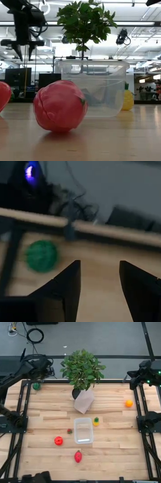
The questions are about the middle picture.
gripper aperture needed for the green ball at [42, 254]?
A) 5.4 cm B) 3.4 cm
A) 5.4 cm
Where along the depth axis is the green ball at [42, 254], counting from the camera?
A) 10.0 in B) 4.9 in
A) 10.0 in
